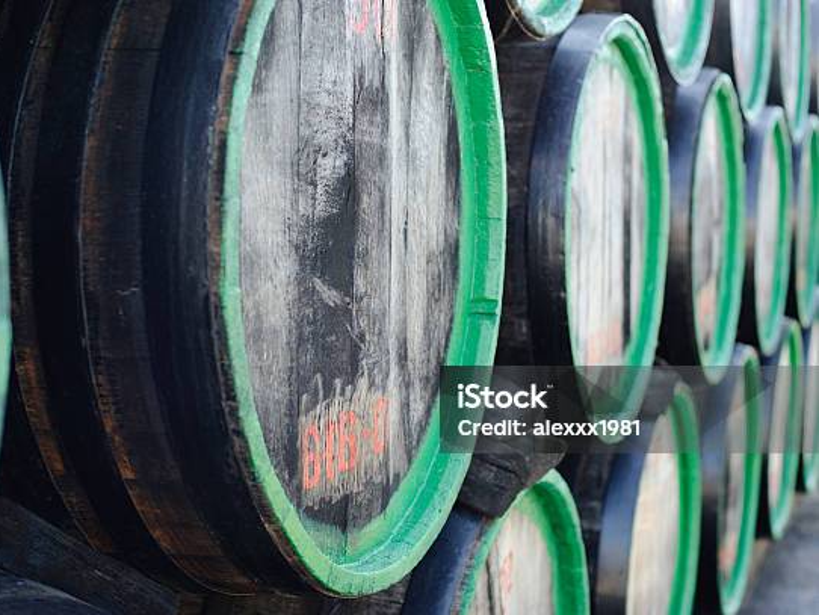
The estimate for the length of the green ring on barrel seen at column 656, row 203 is 0.60m.
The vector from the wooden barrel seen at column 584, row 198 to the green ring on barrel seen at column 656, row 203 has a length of 0.37m.
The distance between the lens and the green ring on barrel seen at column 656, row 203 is 3.00m.
